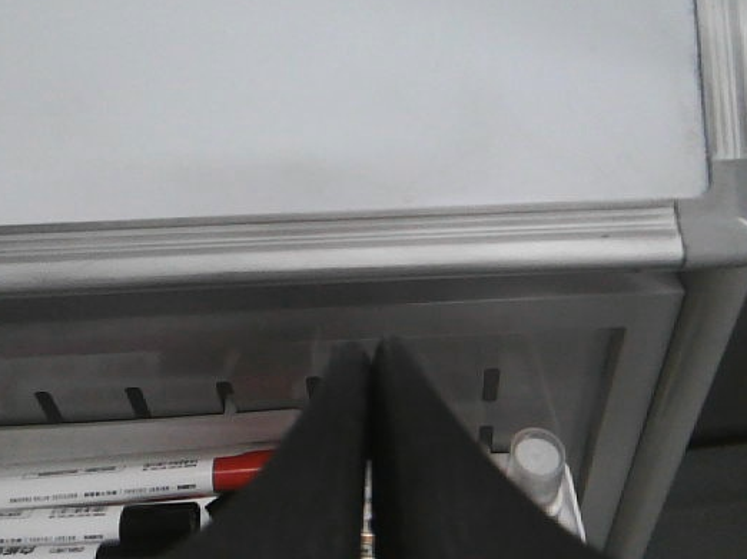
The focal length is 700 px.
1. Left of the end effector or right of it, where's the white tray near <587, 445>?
Easy: right.
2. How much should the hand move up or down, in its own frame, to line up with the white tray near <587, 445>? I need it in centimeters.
It's 14.5 centimeters down.
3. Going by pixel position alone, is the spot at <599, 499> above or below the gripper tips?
In the picture, the spot at <599, 499> is below the gripper tips.
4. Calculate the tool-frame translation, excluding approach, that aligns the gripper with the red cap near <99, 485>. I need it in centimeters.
Go 12.2 centimeters left and 15.8 centimeters down.
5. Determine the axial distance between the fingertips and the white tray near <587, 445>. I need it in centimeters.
Close to 16.0 centimeters.
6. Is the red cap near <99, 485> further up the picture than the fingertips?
No.
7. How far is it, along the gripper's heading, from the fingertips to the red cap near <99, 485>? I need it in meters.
Around 0.153 meters forward.
